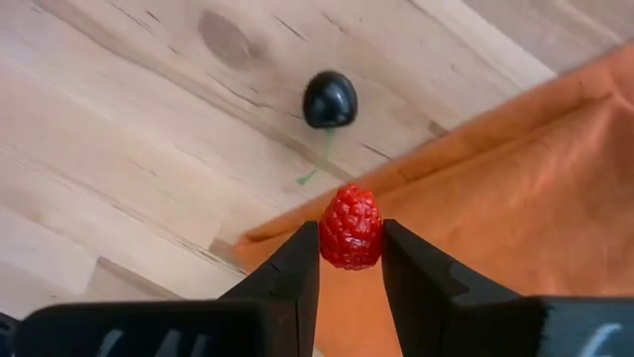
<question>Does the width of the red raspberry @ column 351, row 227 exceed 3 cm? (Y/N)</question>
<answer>N</answer>
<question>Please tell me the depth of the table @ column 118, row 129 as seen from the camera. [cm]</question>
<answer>16.3 cm</answer>
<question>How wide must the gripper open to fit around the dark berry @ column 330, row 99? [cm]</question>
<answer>2.3 cm</answer>
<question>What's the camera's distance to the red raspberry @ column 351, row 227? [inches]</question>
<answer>3.9 in</answer>
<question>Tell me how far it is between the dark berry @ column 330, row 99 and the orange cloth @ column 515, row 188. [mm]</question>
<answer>97 mm</answer>
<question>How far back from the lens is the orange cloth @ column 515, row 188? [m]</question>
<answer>0.150 m</answer>
